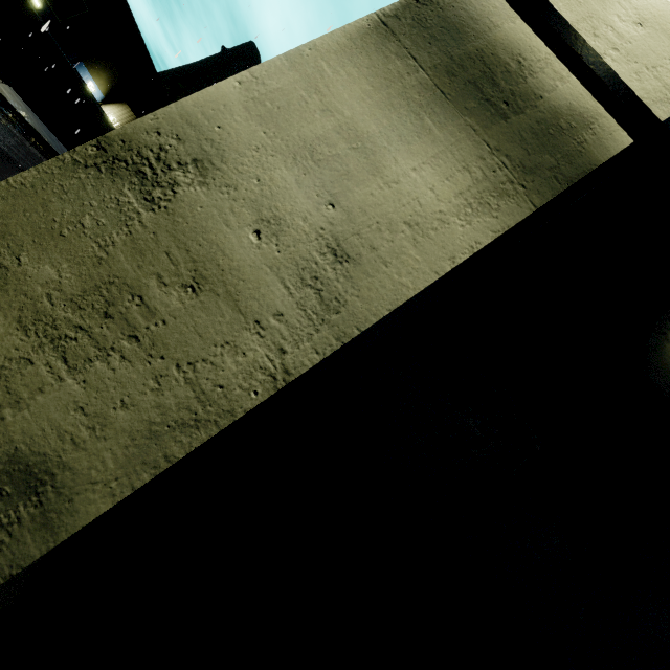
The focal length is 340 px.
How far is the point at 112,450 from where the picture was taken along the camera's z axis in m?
0.80

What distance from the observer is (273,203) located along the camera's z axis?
3.23 ft

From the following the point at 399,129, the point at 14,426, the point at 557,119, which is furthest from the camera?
the point at 557,119

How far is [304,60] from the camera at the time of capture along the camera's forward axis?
3.62ft

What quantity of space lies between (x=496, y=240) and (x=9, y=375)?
137 centimetres

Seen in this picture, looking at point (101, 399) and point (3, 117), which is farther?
point (3, 117)

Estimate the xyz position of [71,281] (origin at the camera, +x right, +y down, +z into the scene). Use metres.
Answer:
(-0.69, -0.14, 0.88)

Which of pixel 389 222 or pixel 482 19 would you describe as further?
pixel 482 19

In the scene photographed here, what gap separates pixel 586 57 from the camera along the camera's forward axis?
1.17 m

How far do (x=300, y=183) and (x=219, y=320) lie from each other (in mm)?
479

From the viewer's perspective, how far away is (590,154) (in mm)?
1147

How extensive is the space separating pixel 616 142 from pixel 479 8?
70cm

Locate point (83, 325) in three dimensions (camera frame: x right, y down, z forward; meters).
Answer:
(-0.64, -0.03, 0.86)

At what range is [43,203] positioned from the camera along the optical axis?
912 millimetres

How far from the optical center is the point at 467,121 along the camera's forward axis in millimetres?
1121

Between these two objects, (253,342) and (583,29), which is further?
(583,29)

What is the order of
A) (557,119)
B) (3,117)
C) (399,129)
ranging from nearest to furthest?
(399,129) < (557,119) < (3,117)

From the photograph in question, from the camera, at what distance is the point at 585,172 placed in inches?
44.4

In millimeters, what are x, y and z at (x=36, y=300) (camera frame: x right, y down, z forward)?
(-765, -87, 857)

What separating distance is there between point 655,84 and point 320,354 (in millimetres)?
1620

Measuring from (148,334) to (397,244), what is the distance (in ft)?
2.41

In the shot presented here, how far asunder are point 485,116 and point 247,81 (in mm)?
792

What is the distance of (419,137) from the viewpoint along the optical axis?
1.09 m
